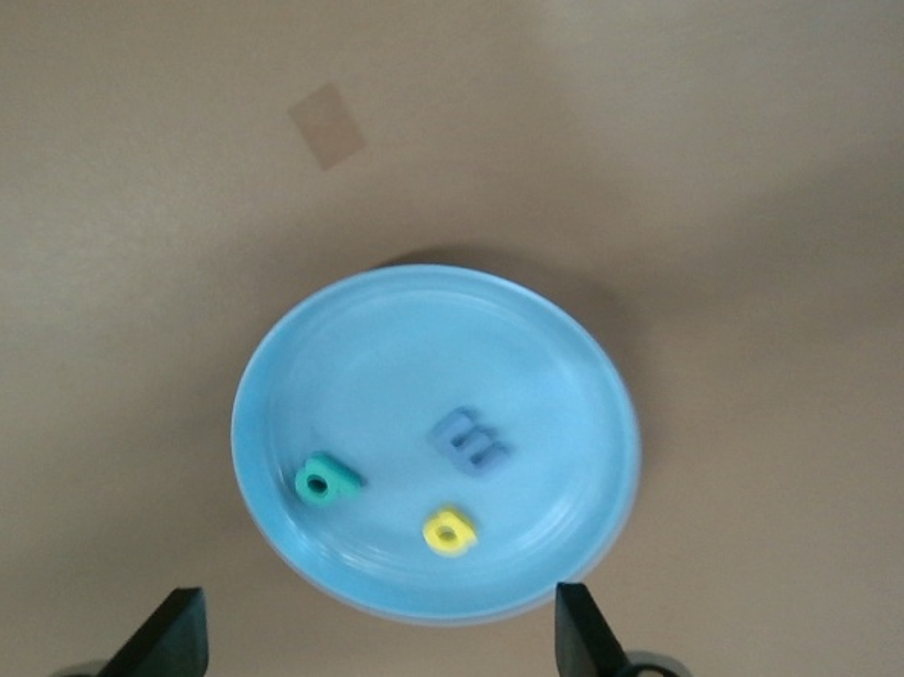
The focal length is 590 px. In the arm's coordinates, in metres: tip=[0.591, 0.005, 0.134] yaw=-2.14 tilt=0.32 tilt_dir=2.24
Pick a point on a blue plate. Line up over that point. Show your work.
Blue plate: pixel (444, 388)
Where the gripper would land: (429, 387)
Gap right in the image ≈ 0.007 m
Gap up in the image ≈ 0.000 m
Image right, in the arm's axes = (cos(yaw), sin(yaw)) = (cos(-2.14), sin(-2.14)) = (-0.539, -0.842)
Image up, in the arm's axes = (-sin(yaw), cos(yaw)) = (0.842, -0.539)
Move = gap right × image right + gap up × image up = 0.007 × (-0.539, -0.842) + 0.000 × (0.842, -0.539) = (-0.004, -0.006) m
Target = tip + move = (0.591, 0.005) + (-0.004, -0.006) = (0.587, -0.001) m
Length of the move = √((-0.004)² + (-0.006)²) = 0.007 m
Lined up before moving (within 0.02 m)? 0.007 < 0.02, so yes
